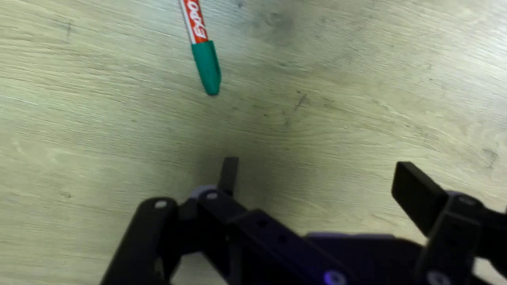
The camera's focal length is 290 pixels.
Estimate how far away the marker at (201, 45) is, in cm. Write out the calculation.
Physical span ~ 2.2 cm
Edges: (191, 48), (213, 43)
Apparent span = sqrt((213 - 191)**2 + (48 - 43)**2) = 23 px
Distance from the camera = focal length * physical span / apparent span = 290 * 2.2 / 23 = 27.7 cm
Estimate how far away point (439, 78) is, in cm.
34.9
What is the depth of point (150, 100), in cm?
30.1
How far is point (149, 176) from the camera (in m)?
0.33
